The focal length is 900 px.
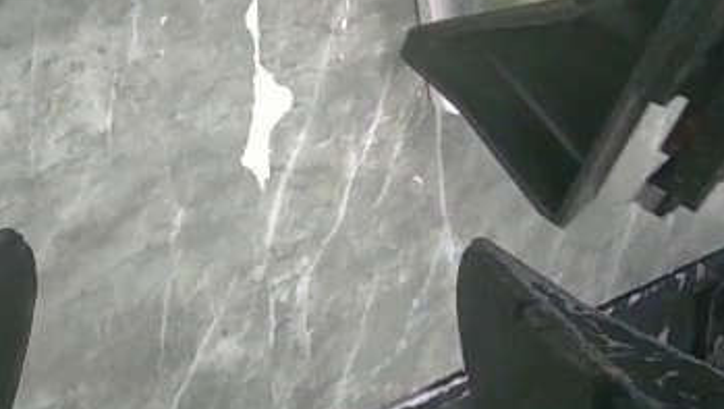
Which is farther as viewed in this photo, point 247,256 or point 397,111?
point 397,111

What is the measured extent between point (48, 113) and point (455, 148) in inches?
6.43

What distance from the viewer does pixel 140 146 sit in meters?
0.26

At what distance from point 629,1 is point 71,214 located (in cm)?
16.1

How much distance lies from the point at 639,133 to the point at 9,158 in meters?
0.17

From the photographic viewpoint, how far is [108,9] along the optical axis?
0.24 meters

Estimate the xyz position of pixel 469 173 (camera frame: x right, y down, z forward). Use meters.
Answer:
(0.041, -0.013, 0.356)

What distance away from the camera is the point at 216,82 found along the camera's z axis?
10.59 inches

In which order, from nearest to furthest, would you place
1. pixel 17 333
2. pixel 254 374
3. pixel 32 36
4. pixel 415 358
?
pixel 17 333 < pixel 32 36 < pixel 254 374 < pixel 415 358

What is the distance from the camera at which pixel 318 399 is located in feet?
1.10

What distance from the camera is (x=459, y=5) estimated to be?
31.5cm

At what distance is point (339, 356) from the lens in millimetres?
336

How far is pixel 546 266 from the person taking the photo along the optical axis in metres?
0.41

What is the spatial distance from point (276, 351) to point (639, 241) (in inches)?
8.51

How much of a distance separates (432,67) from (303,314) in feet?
0.33

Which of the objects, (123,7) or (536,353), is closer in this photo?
(536,353)

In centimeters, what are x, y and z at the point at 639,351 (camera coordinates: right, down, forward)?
(2.9, 1.5, 9.7)

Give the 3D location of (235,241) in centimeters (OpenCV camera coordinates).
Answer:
(-4.2, 1.2, 29.0)

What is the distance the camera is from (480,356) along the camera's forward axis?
0.428ft

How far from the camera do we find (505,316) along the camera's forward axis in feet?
0.38

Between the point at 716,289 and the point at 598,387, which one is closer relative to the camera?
the point at 598,387

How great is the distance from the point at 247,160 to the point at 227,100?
22 millimetres

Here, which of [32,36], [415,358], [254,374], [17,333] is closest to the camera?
[17,333]
